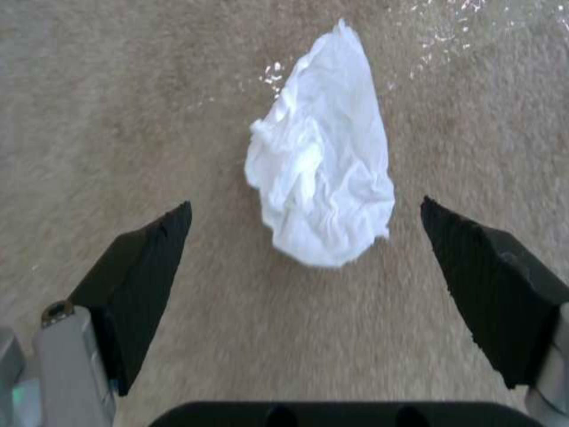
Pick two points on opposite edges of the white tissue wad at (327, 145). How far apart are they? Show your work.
Physical size ~ 8.4 cm
Edge pixels: (244, 165), (385, 132)
Size in the image = sqrt((385 - 244)**2 + (165 - 132)**2) = 145 px
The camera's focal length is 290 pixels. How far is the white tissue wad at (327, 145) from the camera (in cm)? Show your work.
Depth = focal length * physical size / size in the image = 290 * 8.4 / 145 = 16.8 cm
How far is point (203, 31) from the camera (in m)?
0.195
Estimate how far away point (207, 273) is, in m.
0.181
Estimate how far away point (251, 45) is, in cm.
19.4
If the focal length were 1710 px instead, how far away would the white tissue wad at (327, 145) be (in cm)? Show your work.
Depth = focal length * physical size / size in the image = 1710 * 8.4 / 145 = 99.1 cm
